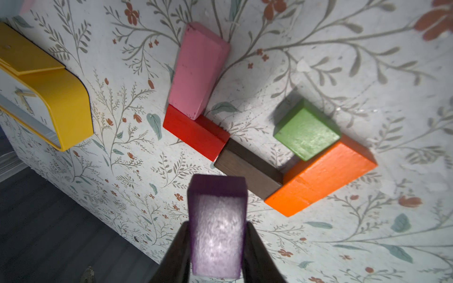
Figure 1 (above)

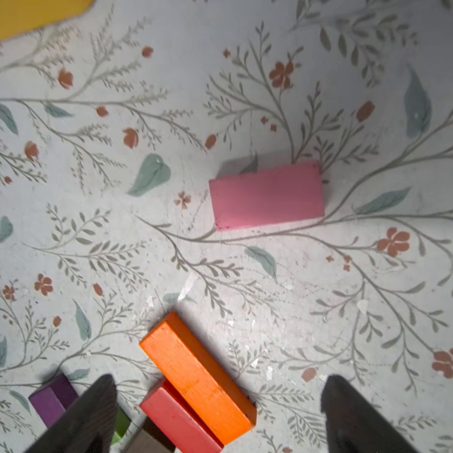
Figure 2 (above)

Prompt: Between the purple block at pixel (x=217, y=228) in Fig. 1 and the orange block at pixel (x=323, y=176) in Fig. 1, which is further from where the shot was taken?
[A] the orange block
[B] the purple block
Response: [A]

